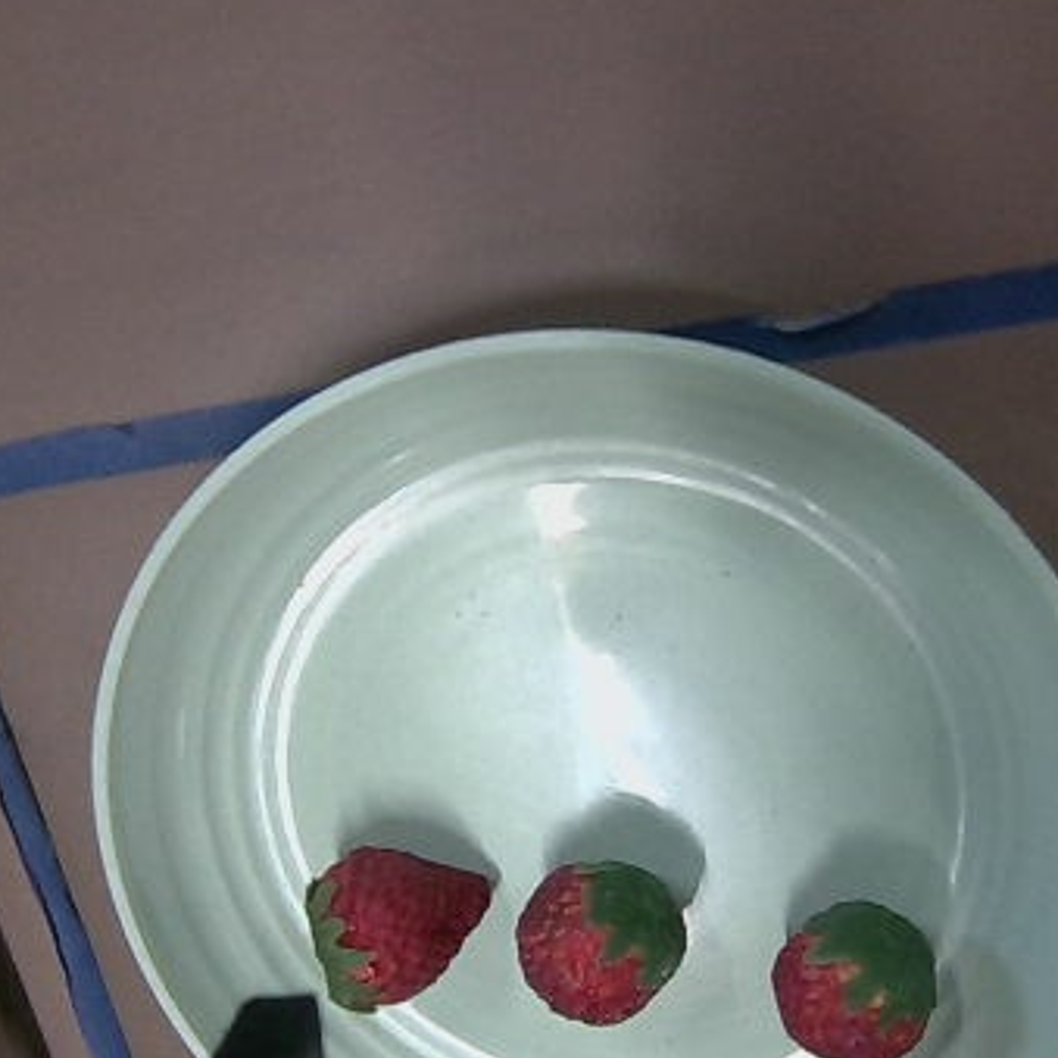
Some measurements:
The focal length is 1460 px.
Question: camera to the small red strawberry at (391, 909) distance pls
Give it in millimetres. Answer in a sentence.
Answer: In this image, the depth of the small red strawberry at (391, 909) is roughly 283 mm.

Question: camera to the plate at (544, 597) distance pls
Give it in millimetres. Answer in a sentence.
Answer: In this image, the depth of the plate at (544, 597) is roughly 276 mm.

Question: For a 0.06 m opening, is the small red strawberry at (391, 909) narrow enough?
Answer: yes

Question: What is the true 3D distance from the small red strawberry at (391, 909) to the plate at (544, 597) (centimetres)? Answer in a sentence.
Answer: In the real scene, the small red strawberry at (391, 909) and the plate at (544, 597) are separated by 6.8 cm, point to point.

